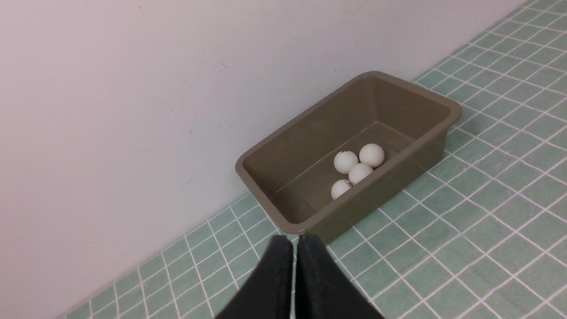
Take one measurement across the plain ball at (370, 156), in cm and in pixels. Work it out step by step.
True span ~ 3.5 cm
Edge pixels: (368, 164), (376, 144)
Span in the image = sqrt((376 - 368)**2 + (164 - 144)**2) = 22 px
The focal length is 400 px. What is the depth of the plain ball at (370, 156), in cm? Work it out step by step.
Distance from the camera = focal length * true span / span in the image = 400 * 3.5 / 22 = 63.6 cm
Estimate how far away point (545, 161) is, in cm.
56.9
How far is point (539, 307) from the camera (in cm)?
42.2
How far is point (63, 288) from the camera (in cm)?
66.1
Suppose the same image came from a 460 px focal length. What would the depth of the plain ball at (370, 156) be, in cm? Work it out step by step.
Distance from the camera = focal length * true span / span in the image = 460 * 3.5 / 22 = 73.2 cm
